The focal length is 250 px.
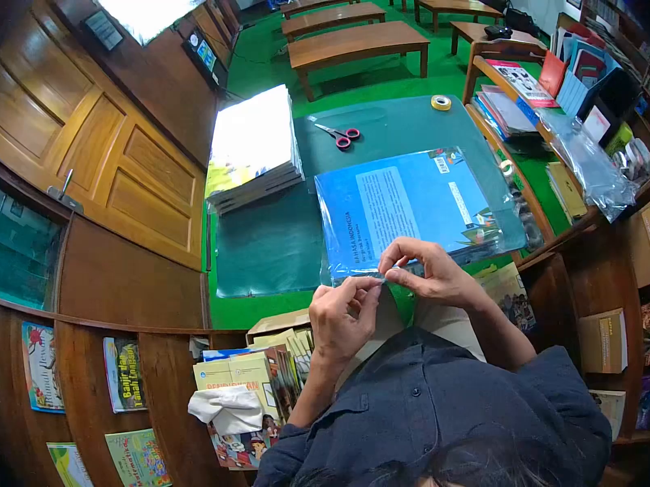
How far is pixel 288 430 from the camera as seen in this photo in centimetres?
30.3

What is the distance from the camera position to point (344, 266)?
395 mm

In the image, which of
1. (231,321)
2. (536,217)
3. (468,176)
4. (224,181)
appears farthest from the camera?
(231,321)

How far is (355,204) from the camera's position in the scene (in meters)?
0.435

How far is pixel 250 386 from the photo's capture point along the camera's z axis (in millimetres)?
483

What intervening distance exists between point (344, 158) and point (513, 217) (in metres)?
0.350

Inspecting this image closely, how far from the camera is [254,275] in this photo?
0.447 meters

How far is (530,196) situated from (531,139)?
0.944ft

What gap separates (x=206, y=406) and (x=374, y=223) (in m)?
0.552

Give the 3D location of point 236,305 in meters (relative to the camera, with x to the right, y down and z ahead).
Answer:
(-0.480, 0.338, 1.270)

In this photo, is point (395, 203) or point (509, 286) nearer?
point (395, 203)

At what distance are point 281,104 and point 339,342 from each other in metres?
0.516

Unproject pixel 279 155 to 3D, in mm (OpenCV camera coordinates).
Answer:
(-85, -166, 445)

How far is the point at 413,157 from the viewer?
1.429ft

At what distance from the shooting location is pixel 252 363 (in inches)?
19.65

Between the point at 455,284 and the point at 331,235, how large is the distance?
0.218m

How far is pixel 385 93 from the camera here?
1.524 m

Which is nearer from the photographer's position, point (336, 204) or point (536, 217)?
point (336, 204)

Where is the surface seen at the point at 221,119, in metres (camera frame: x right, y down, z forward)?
(-0.275, -0.332, 0.565)

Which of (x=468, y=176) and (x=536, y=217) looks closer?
(x=468, y=176)

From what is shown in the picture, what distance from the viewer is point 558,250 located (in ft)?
1.903

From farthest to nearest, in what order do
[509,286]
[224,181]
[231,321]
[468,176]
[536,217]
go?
[231,321] > [509,286] > [536,217] > [224,181] > [468,176]

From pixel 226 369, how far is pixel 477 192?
0.648m
